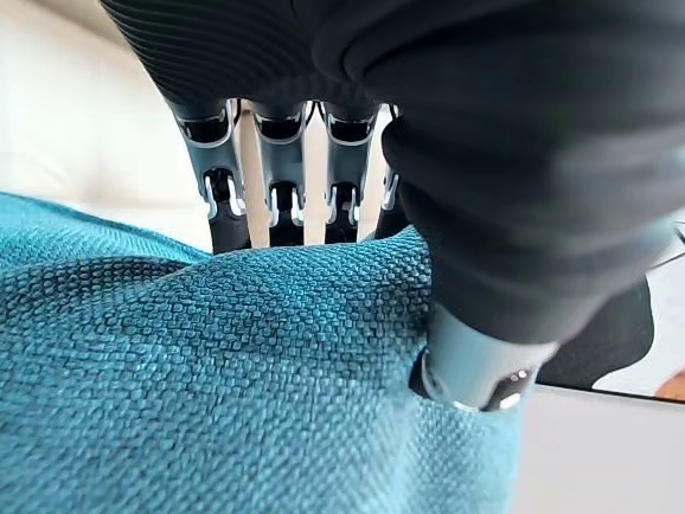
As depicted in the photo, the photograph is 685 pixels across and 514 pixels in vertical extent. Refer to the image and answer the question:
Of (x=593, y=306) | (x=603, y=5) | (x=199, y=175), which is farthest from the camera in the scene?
(x=199, y=175)

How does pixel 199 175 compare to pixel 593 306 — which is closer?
pixel 593 306

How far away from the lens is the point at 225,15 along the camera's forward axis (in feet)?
0.221

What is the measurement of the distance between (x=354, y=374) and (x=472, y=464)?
1.62 inches

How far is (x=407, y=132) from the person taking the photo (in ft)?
0.195

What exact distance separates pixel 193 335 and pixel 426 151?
6.5 centimetres

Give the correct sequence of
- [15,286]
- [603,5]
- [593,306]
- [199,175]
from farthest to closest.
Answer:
[199,175], [15,286], [593,306], [603,5]

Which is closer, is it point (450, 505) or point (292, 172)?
point (450, 505)

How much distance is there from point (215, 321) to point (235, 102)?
0.082 m

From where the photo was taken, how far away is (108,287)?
8.9 cm

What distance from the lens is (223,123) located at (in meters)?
0.127

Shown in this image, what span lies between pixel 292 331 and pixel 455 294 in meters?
0.040

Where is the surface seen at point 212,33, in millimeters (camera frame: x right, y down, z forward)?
(-25, -42, 72)

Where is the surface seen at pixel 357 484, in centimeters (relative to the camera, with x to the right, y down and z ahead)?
(0.3, 5.0, 8.0)

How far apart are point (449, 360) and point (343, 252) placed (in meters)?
0.039

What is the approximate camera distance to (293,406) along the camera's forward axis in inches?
3.23

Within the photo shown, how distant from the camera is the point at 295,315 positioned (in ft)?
0.293

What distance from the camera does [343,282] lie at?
9.4cm

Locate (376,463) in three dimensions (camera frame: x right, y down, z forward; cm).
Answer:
(0.8, 4.6, 8.2)

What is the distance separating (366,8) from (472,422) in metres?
0.092

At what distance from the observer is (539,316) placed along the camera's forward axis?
0.062m

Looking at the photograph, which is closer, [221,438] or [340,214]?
[221,438]

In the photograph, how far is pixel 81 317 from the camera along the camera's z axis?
0.085m
